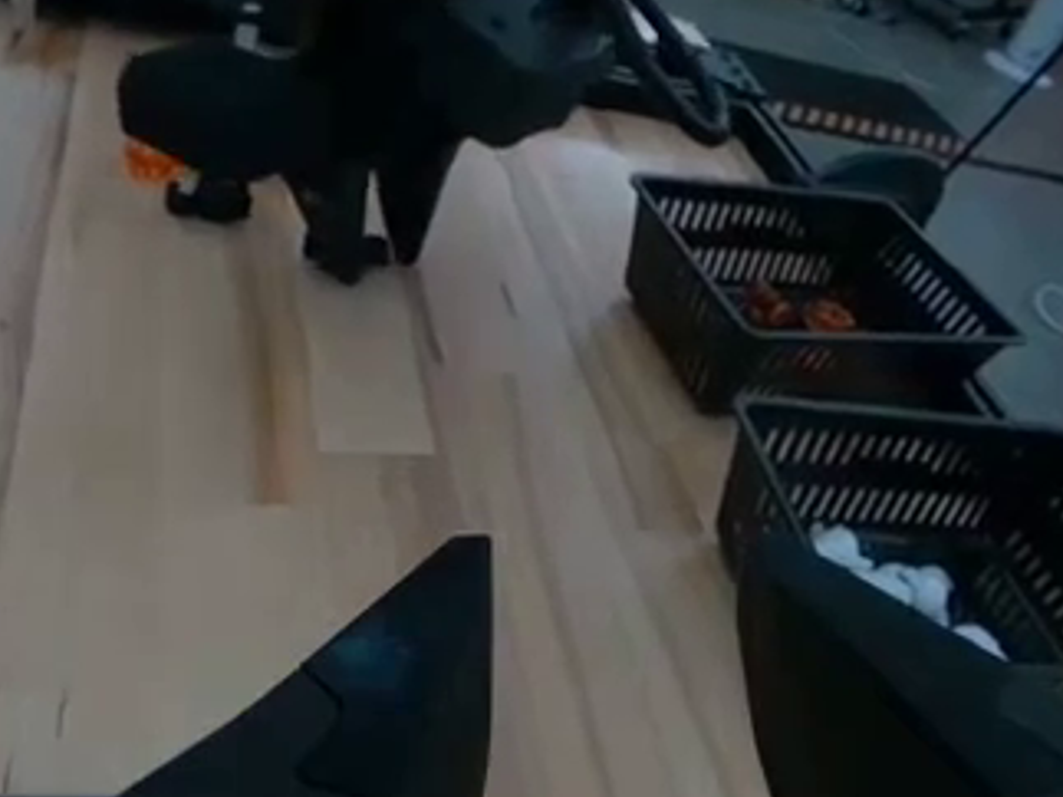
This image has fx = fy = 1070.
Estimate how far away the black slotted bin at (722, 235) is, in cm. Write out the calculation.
Actual size: about 16.6 cm
Edge pixels: (631, 289), (1002, 318)
Apparent size = sqrt((1002 - 631)^2 + (318 - 289)^2) = 372 px
Depth = focal length * actual size / apparent size = 1070 * 16.6 / 372 = 47.7 cm
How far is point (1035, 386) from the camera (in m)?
2.300
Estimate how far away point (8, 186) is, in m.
0.413
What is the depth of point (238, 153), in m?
0.339
